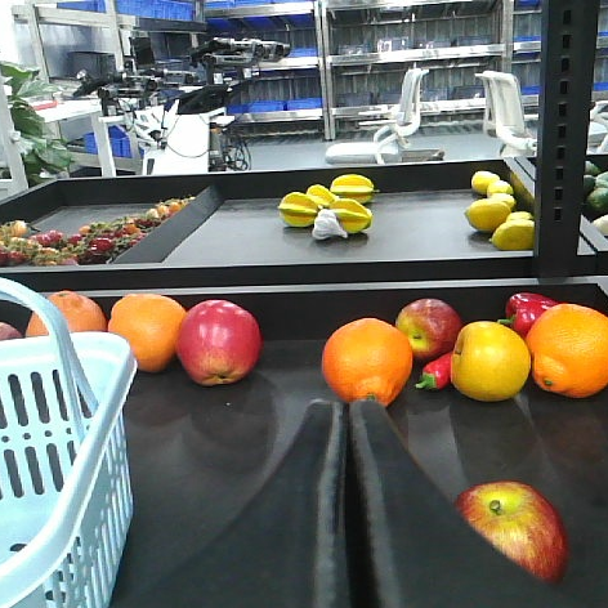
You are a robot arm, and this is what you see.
[request] What lateral offset do the fingertips have to make up to be aligned with the apple seen at (514, 526) in cm? Return JSON. Use signs: + is right.
[reply] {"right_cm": 10.4}
[request] What's the forward offset of the apple seen at (514, 526) from the fingertips along the tool axis in cm? Return JSON.
[reply] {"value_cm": 21.8}
[request] Would you say the end effector should go up or down, in its camera view, to point directly at the apple seen at (514, 526)? Return JSON.
[reply] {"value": "down"}
